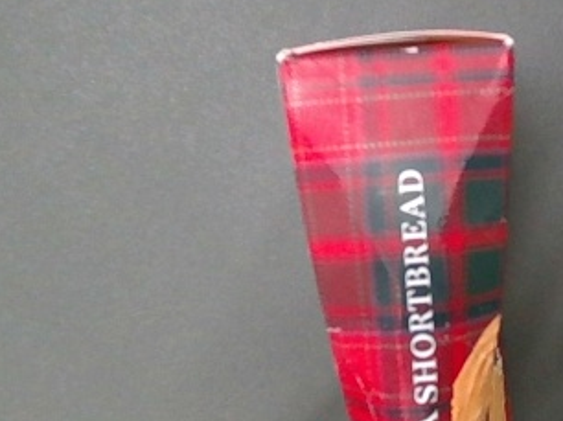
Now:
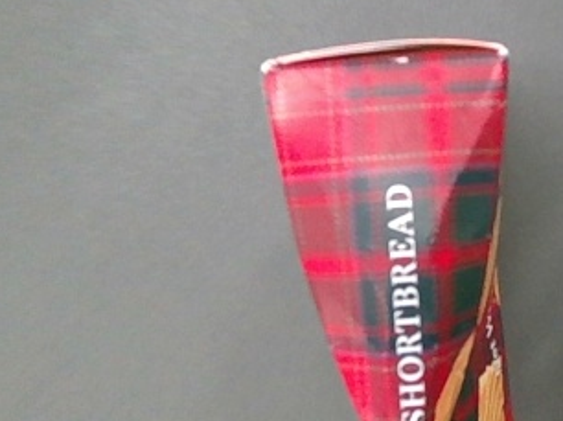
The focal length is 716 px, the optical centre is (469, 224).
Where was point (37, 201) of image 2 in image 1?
out of view
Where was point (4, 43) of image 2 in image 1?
out of view
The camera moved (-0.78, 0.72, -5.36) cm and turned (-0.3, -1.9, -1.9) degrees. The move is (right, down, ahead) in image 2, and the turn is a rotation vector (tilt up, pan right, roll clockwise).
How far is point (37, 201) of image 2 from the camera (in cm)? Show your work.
In image 1: out of view, so can't triangulate
Estimated depth ≈ 27.5 cm
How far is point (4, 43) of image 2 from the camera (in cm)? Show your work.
In image 1: out of view, so can't triangulate
Estimated depth ≈ 26.6 cm
